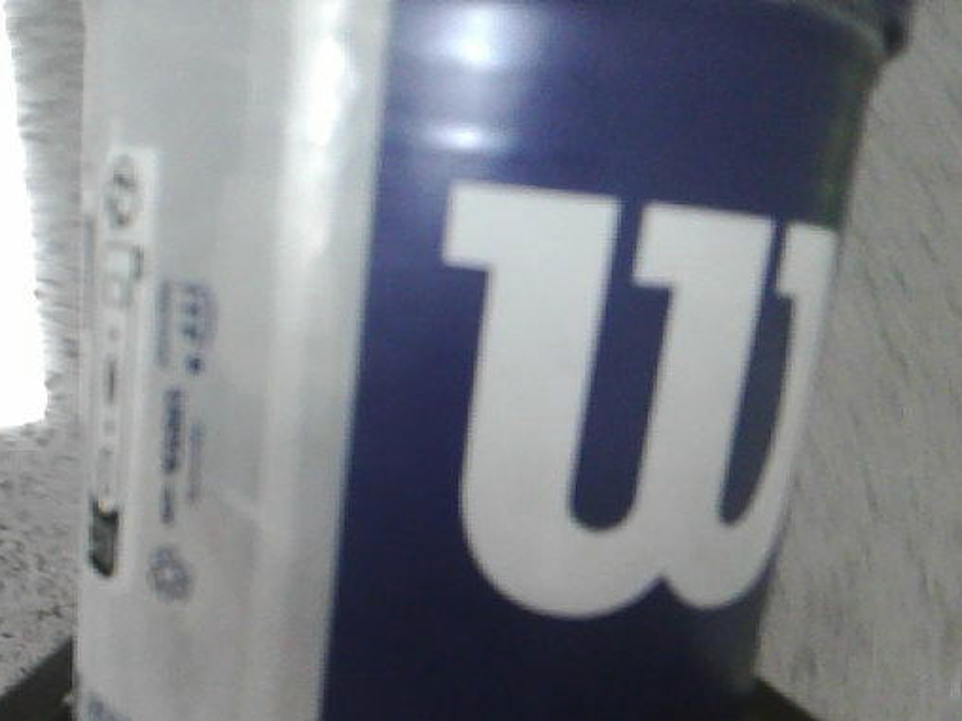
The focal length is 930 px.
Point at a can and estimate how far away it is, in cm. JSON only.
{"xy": [455, 307], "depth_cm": 6.4}
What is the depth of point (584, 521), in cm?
6.9
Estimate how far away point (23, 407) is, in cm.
18.3
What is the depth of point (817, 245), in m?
0.07
